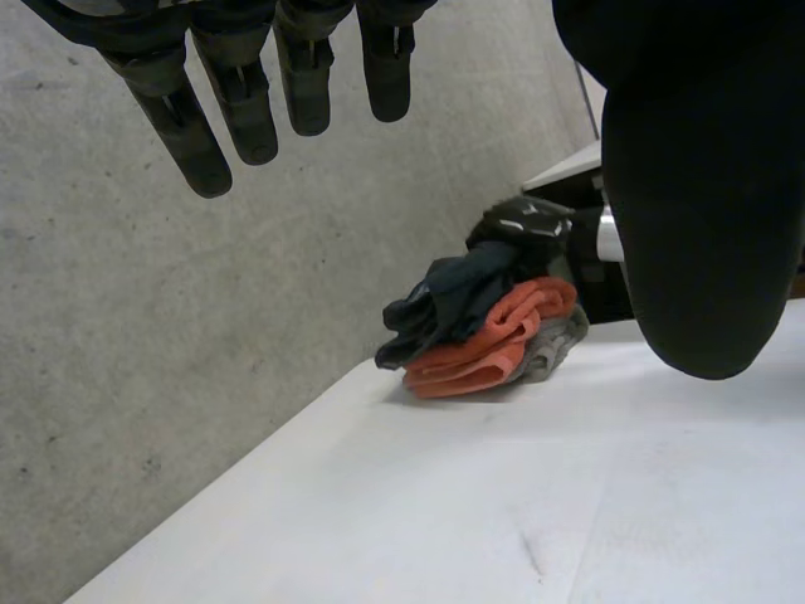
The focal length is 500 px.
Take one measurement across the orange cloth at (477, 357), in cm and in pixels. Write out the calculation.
Physical size: about 23.9 cm
Edges: (423, 397), (572, 288)
Size in pixels = sqrt((572 - 423)^2 + (397 - 288)^2) = 185 px
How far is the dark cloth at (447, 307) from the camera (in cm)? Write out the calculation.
Physical size: about 8.5 cm
Edges: (423, 281), (473, 334)
Size in pixels = sqrt((473 - 423)^2 + (334 - 281)^2) = 73 px
Depth = focal length * physical size / size in pixels = 500 * 8.5 / 73 = 58.2 cm
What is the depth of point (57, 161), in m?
0.615
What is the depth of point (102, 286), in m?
0.633
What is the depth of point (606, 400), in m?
0.508
